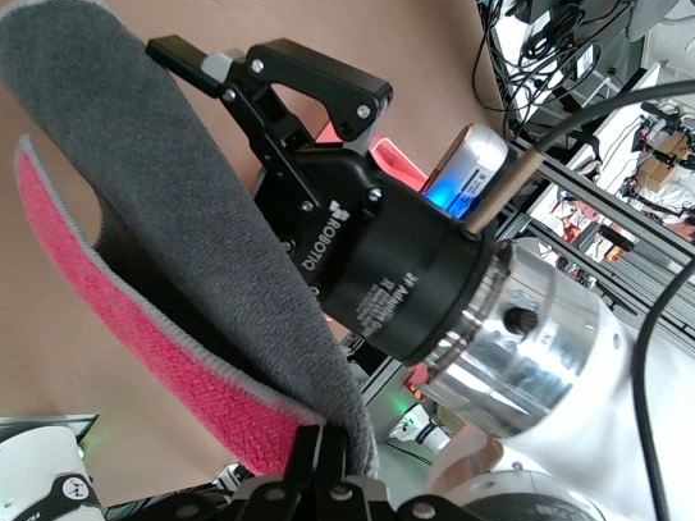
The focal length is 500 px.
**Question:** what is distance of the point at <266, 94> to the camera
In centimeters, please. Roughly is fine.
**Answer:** ~23cm

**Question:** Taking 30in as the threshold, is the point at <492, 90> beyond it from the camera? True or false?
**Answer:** true

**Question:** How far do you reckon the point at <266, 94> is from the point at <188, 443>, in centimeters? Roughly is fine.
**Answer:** ~97cm

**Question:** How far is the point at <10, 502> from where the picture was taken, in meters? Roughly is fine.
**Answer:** ~0.61m

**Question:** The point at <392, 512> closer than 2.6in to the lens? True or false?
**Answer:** false

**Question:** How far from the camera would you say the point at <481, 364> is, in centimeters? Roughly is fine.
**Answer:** ~23cm

